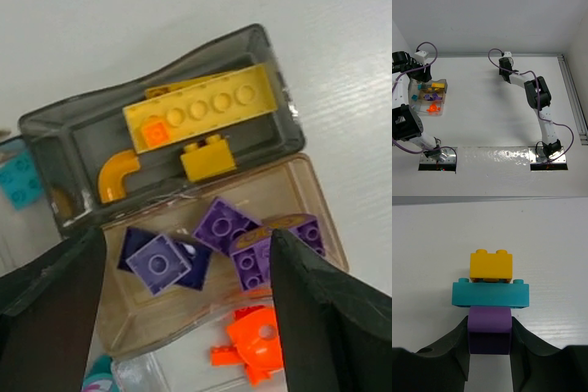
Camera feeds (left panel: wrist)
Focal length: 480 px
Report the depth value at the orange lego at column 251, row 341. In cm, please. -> 33.9cm
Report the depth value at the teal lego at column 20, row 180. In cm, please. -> 33.9cm
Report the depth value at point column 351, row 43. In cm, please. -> 33.4cm
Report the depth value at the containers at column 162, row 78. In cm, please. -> 30.7cm
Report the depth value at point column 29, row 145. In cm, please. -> 29.5cm
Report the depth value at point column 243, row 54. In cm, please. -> 29.9cm
